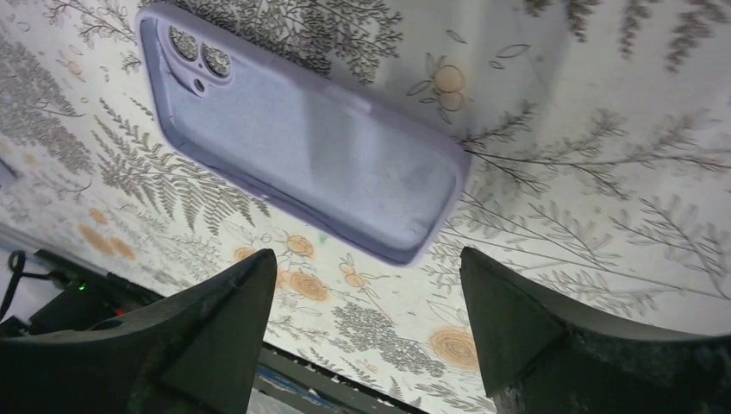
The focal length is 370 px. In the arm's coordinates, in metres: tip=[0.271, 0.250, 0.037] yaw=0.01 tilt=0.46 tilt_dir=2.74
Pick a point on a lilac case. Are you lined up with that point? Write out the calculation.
Lilac case: pixel (296, 137)
Spot straight below the gripper: (396, 209)
Offset right in the image ~ -0.050 m
Offset up in the image ~ 0.027 m
Image right, in the arm's axes = (cos(yaw), sin(yaw)) = (cos(0.01), sin(0.01)) = (1.000, 0.010)
Image up, in the arm's axes = (-sin(yaw), cos(yaw)) = (-0.010, 1.000)
Move = offset right * image right + offset up * image up = -0.050 * (1.000, 0.010) + 0.027 * (-0.010, 1.000) = (-0.050, 0.026) m
Target = tip + move = (0.271, 0.250) + (-0.050, 0.026) = (0.221, 0.276) m
Length of the move = sqrt((-0.050)**2 + 0.026**2) = 0.056 m
Lined up (within 0.02 m)? 0.056 >= 0.02, so no
